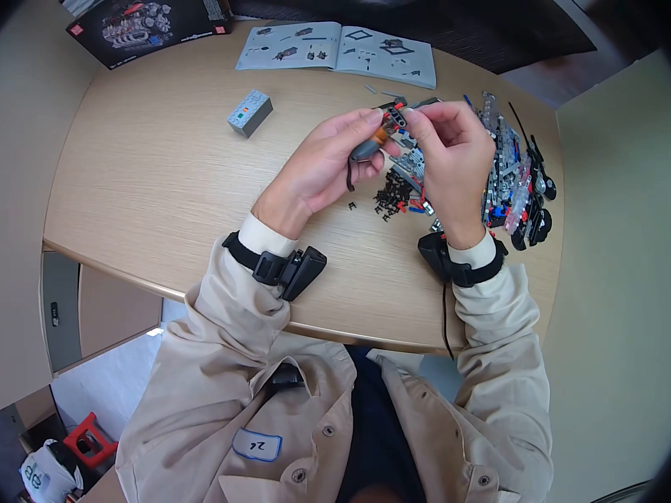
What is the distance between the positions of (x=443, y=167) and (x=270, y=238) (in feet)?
0.591

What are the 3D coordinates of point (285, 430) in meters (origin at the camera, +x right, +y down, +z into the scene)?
(-0.046, 0.172, 0.200)

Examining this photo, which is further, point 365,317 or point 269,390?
point 365,317

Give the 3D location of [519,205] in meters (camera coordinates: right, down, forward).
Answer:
(0.318, -0.080, 0.357)

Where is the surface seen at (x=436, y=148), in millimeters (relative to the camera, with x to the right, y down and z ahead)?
(91, -93, 205)

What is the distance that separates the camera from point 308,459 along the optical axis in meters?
0.138

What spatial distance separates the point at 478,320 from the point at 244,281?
0.935ft

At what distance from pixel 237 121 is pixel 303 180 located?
180 millimetres

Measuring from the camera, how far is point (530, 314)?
0.819 feet

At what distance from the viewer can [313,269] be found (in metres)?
0.302

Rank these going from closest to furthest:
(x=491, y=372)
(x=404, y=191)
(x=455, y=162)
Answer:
(x=455, y=162)
(x=491, y=372)
(x=404, y=191)

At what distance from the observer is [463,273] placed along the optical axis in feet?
0.880

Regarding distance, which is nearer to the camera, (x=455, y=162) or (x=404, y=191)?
(x=455, y=162)

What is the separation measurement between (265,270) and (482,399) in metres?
0.299

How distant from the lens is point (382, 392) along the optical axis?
31.4 centimetres

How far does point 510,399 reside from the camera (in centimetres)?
21.1

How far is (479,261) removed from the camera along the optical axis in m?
0.243

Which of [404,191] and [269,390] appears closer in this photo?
[269,390]

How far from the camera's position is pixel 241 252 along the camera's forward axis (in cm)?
26.3

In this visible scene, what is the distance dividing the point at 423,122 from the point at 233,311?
0.896ft

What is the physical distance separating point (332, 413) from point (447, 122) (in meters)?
0.317

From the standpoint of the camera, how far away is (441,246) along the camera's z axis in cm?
29.8

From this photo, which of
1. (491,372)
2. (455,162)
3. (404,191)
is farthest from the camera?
(404,191)
